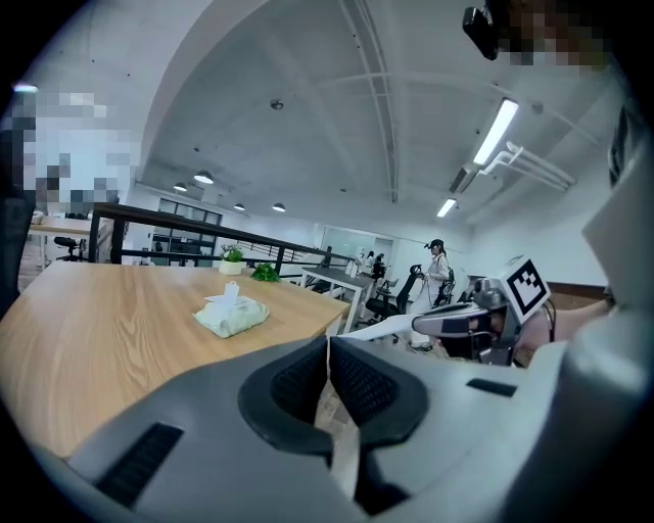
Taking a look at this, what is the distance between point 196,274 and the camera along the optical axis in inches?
25.25

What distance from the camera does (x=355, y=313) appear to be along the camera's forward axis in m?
1.691

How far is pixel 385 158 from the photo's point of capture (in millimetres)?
3155

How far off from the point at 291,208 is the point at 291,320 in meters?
6.040

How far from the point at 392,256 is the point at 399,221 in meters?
1.310

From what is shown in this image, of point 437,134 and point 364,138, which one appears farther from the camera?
point 364,138

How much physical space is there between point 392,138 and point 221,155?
4.818 m

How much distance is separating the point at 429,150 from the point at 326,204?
3.896 meters

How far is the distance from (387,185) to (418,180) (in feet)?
3.395

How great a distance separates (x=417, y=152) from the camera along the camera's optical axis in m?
2.580

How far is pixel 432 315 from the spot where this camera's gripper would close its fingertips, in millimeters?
159

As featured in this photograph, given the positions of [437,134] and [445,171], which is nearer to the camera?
[437,134]

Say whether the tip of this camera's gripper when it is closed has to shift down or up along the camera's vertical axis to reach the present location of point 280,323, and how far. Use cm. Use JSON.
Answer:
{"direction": "down", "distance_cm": 14.3}

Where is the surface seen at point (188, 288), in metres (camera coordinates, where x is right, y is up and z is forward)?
(-0.527, -0.104, 0.475)

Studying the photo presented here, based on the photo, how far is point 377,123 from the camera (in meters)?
2.219

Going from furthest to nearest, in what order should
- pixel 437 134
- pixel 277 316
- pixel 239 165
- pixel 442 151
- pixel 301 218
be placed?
pixel 301 218, pixel 239 165, pixel 442 151, pixel 437 134, pixel 277 316

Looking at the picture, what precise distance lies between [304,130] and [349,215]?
3.294 m

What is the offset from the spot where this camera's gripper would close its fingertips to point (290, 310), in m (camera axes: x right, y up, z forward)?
(-0.147, -0.139, 0.478)

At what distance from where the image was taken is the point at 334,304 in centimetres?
78.0

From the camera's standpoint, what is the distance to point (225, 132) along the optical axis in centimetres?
275.0

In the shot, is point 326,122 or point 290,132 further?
point 290,132

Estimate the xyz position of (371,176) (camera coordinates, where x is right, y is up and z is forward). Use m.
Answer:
(1.353, 2.540, 4.151)

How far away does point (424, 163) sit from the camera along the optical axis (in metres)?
2.831

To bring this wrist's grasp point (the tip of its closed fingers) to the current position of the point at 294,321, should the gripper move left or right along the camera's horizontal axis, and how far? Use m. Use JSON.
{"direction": "left", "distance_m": 0.113}

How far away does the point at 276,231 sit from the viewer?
20.276 ft

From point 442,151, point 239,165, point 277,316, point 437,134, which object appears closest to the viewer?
point 277,316

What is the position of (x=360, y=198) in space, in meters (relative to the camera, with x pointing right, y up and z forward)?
(1.268, 2.326, 5.397)
